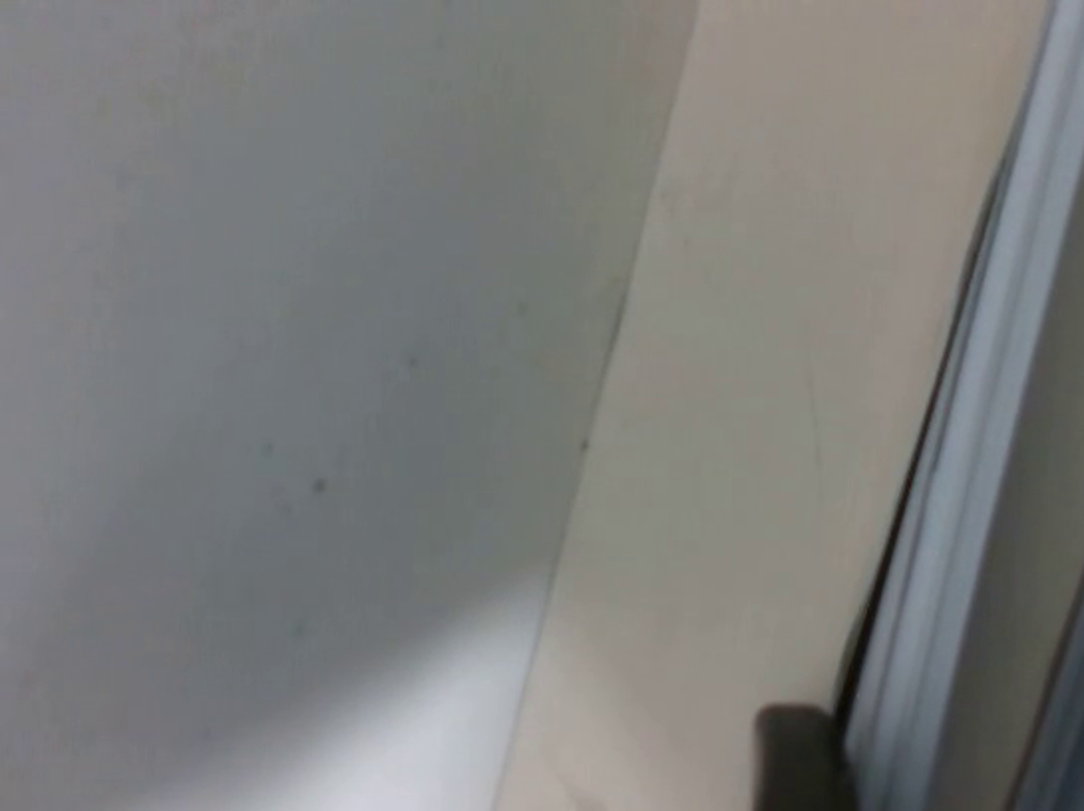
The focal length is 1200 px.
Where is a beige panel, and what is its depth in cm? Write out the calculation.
Position in the image: (736, 398)
Endpoints: (593, 436), (892, 513)
Size in pixels = sqrt((892 - 593)^2 + (513 - 436)^2) = 309 px
Real size: about 3.5 cm
Depth = focal length * real size / size in pixels = 1200 * 3.5 / 309 = 13.6 cm
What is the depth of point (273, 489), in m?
0.080
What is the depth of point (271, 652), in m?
0.086
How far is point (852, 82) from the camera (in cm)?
12.3
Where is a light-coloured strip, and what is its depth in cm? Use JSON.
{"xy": [993, 398], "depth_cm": 11.7}
